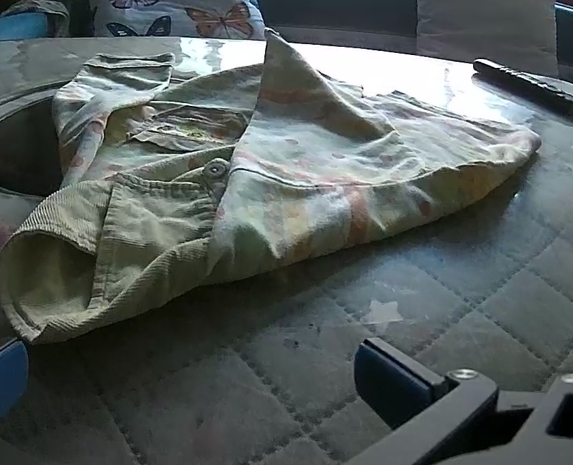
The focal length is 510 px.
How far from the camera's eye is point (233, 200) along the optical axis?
0.248m

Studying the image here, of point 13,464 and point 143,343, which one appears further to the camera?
point 143,343

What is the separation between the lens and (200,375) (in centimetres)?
19.5

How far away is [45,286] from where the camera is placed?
0.207 meters

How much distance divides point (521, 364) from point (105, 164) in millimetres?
285

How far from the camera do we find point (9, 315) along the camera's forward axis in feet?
0.615

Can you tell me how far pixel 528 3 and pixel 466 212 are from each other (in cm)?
182.0

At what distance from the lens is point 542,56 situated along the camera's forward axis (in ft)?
5.614

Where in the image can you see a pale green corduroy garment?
[224, 184]

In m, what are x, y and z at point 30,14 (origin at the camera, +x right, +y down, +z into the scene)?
(-0.914, -0.816, 1.563)

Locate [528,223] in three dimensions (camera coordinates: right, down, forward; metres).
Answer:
(0.164, -0.005, 0.313)

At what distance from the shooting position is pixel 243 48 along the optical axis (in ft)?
2.101

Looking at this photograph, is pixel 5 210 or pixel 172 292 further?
pixel 5 210

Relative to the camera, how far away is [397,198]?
296mm

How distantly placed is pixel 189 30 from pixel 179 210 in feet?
5.038

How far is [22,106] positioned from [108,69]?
11.7 centimetres

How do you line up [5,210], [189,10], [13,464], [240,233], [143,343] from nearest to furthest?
[13,464], [143,343], [240,233], [5,210], [189,10]

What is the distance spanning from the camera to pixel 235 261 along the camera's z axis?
0.227 metres
